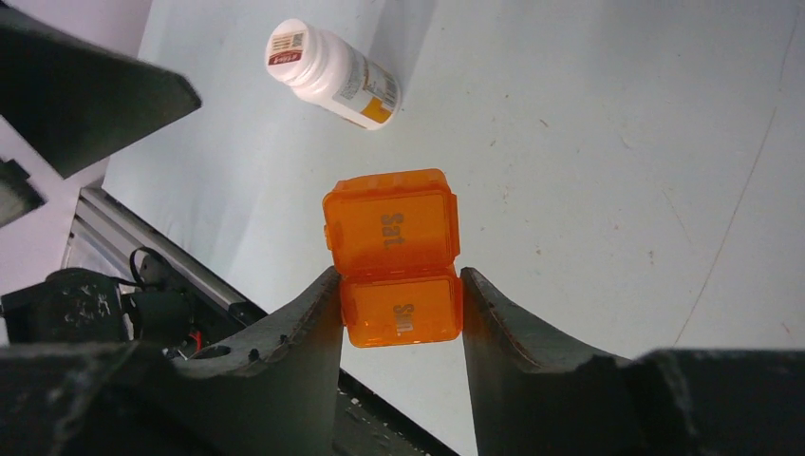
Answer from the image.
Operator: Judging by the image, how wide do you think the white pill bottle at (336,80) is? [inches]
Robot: 1.8 inches
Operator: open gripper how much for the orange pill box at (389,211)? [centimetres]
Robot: 3.9 centimetres
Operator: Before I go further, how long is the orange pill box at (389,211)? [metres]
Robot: 0.056 metres
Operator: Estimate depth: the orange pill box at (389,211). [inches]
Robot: 4.8 inches
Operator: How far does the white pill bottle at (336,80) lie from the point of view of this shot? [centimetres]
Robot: 27.3 centimetres
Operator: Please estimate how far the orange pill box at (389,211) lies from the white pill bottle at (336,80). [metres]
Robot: 0.182 metres
